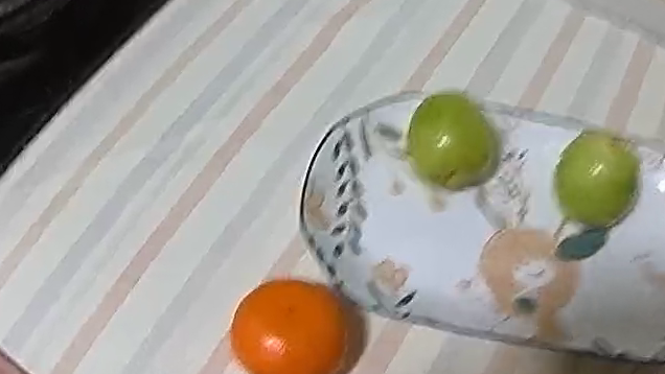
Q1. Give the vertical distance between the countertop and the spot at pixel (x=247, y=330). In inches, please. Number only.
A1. 1.7

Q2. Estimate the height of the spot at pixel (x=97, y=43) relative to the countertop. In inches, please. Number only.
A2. 0.0

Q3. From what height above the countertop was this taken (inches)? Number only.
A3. 13.7

